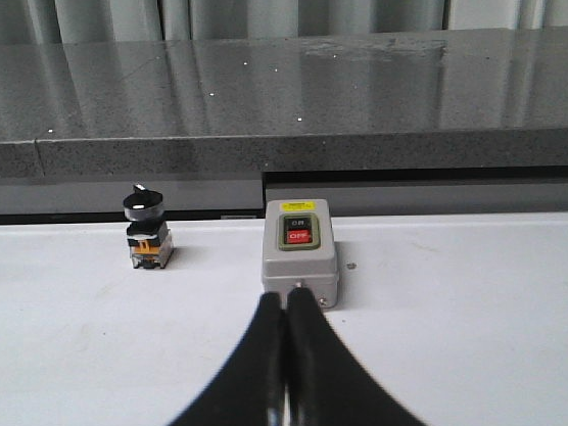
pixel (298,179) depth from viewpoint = 53.5 centimeters
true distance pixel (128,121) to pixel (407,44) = 58.3 centimeters
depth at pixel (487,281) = 43.4 centimeters
